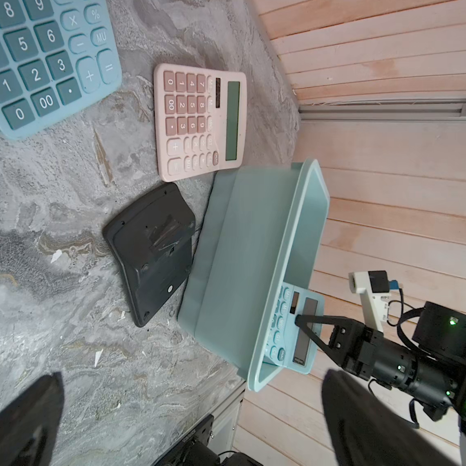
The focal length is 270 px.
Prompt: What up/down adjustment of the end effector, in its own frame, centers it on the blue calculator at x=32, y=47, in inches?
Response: 4.1in up

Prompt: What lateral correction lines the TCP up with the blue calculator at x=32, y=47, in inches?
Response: 4.2in left

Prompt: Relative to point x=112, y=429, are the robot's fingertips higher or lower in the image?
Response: higher

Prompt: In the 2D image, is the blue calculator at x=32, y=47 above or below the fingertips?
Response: above

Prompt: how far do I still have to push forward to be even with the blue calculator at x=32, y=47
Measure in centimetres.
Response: 15.0cm

